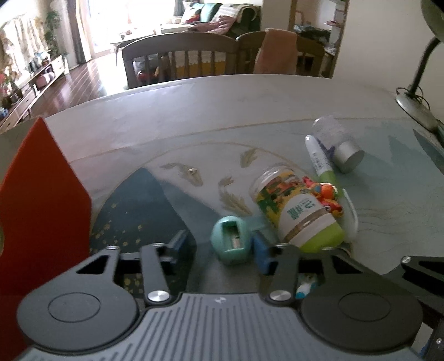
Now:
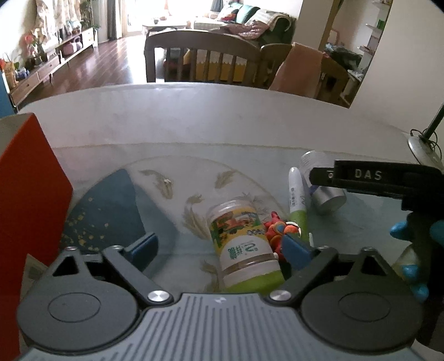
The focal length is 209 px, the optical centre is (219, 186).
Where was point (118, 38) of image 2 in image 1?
[87, 61]
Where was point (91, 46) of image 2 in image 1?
[63, 73]
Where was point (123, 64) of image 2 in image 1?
[98, 85]
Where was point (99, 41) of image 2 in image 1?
[70, 67]
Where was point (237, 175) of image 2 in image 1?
[258, 152]
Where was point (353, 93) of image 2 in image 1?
[330, 68]
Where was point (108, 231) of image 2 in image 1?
[143, 233]
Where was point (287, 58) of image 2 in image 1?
[263, 44]
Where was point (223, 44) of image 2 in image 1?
[199, 41]
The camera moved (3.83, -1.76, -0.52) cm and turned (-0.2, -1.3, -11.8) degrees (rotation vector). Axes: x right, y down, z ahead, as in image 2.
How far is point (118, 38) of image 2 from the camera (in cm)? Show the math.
Same point in image 1: (87, 61)
Lens distortion: too large to triangulate
Depth ≈ 322.5 cm
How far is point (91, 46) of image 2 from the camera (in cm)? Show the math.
Same point in image 1: (63, 73)
Lens distortion: too large to triangulate
Depth ≈ 276.4 cm
